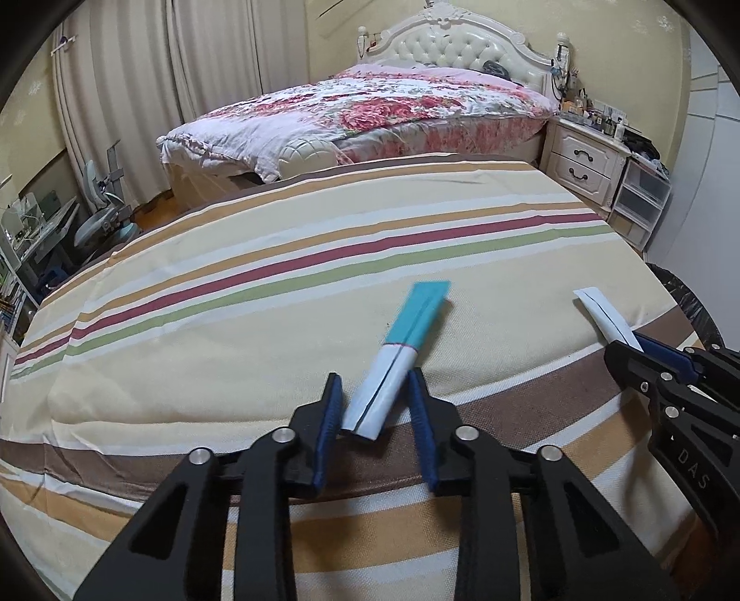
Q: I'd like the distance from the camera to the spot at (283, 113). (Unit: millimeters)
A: 539 mm
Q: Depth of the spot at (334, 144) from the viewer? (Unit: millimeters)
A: 426 mm
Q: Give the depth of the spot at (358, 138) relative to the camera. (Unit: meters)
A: 0.461 m
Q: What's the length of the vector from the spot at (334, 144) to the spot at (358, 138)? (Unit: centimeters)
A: 6.3 cm
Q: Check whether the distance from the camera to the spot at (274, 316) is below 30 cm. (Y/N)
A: Y
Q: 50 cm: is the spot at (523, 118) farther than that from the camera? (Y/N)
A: Y
